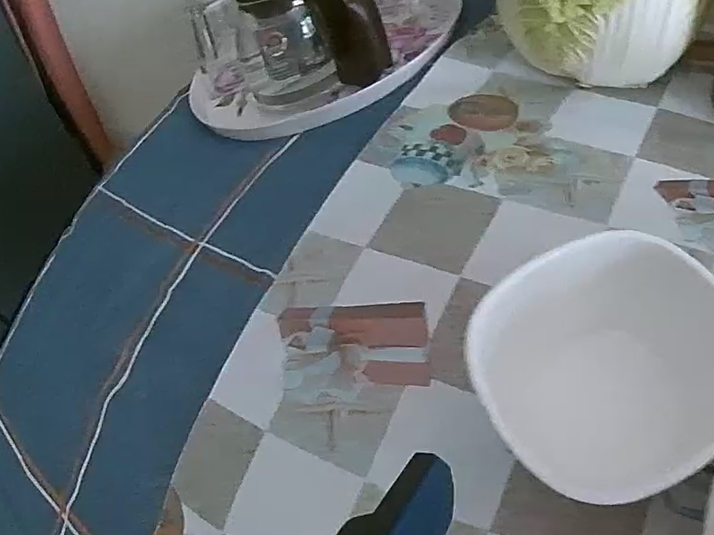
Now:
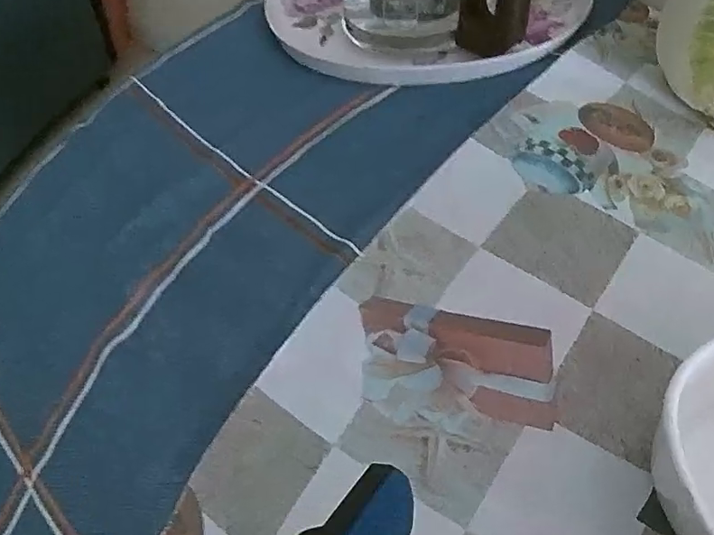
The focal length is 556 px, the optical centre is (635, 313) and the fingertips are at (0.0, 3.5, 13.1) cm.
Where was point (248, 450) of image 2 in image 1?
[207, 448]
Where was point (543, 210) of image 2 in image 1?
[416, 203]
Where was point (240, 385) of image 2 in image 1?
[199, 400]
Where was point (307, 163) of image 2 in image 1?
[234, 216]
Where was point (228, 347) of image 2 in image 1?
[188, 374]
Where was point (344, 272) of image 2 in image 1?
[265, 295]
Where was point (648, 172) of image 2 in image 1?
[512, 144]
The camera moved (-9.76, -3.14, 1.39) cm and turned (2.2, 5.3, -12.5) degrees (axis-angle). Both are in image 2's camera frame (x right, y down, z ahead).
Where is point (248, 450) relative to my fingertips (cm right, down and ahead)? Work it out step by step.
In image 1: (207, 448)
Lens distortion: too large to triangulate
Depth by eye ≈ 18.9 cm
Right of the camera ≈ -16.5 cm
Down from the camera ≈ 5.8 cm
Offset = (right, down, depth) − fingertips = (-16.5, 5.8, 18.9) − (0.0, 3.5, 13.1) = (-16.5, 2.3, 5.8) cm
Is that point where the fingertips would close? no
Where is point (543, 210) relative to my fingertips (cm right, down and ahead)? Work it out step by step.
In image 1: (416, 203)
Lens distortion: too large to triangulate
Depth by eye ≈ 29.7 cm
Right of the camera = (x − centre x) × depth / focal length = (543 − 635) × 29.7 / 556 = -4.9 cm
Down from the camera = (y − centre y) × depth / focal length = (210 − 313) × 29.7 / 556 = -5.5 cm
Offset = (right, down, depth) − fingertips = (-4.9, -5.5, 29.7) − (0.0, 3.5, 13.1) = (-4.9, -9.0, 16.6) cm
Is that point where the fingertips would close? no
